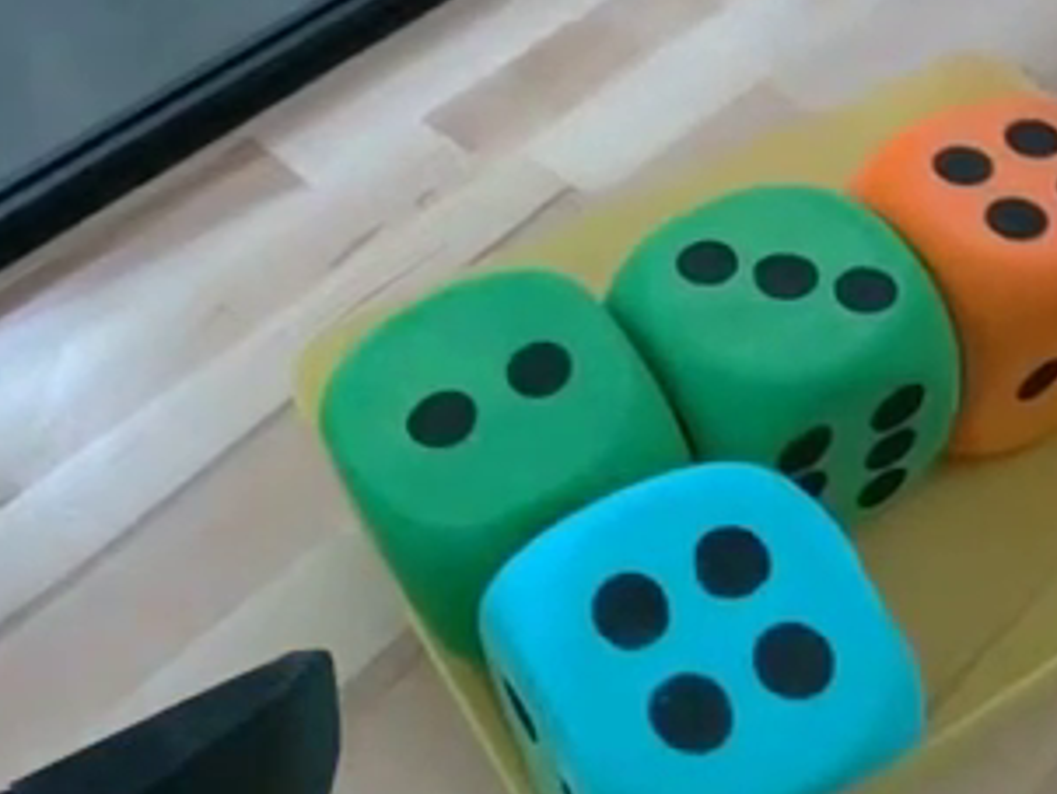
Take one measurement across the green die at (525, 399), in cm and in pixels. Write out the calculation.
Actual size: about 7.9 cm
Edges: (376, 533), (610, 323)
Apparent size = sqrt((610 - 376)^2 + (533 - 323)^2) = 314 px
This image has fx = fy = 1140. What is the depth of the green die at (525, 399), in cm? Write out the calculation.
Depth = focal length * actual size / apparent size = 1140 * 7.9 / 314 = 28.7 cm
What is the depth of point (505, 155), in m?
0.45
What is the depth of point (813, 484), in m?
0.31
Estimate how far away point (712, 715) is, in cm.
23.1
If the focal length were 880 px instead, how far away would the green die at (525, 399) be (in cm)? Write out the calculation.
Depth = focal length * actual size / apparent size = 880 * 7.9 / 314 = 22.1 cm
